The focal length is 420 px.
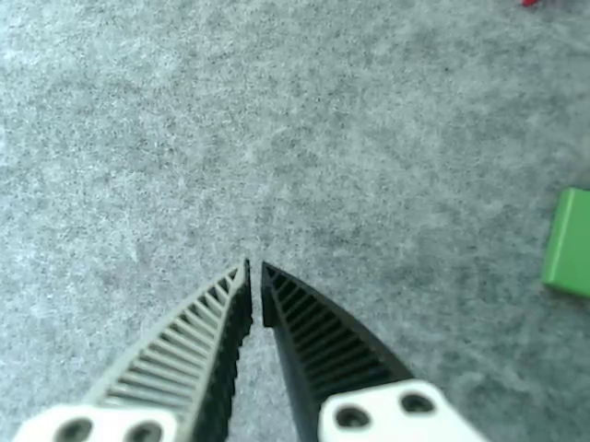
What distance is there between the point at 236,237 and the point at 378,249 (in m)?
0.053

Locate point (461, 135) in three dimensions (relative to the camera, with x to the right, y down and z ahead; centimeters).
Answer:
(6.1, -3.2, 15.1)

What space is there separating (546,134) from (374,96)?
0.202 ft

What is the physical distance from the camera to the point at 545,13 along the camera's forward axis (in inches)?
6.01

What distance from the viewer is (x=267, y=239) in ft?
0.510

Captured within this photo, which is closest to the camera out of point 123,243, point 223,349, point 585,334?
point 223,349

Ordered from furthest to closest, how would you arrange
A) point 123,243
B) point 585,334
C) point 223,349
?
point 123,243 > point 585,334 > point 223,349

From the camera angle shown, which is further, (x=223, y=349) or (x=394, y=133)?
(x=394, y=133)

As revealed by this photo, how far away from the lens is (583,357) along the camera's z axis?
135mm

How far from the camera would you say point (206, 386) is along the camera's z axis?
83mm

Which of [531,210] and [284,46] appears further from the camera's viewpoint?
[284,46]

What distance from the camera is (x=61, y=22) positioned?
0.597 ft

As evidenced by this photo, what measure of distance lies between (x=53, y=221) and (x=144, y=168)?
0.043 meters

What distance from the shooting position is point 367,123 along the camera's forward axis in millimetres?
156

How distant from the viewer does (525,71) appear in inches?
5.94

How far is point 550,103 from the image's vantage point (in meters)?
0.148

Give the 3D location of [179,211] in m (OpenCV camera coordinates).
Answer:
(-0.045, -0.005, 0.162)

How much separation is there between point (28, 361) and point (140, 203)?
7.5 cm

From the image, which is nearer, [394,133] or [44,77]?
[394,133]

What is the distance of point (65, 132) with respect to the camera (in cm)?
17.4

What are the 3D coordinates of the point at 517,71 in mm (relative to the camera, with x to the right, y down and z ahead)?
(81, -55, 151)

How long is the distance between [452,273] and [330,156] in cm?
6.0

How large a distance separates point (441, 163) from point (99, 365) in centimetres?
14.7
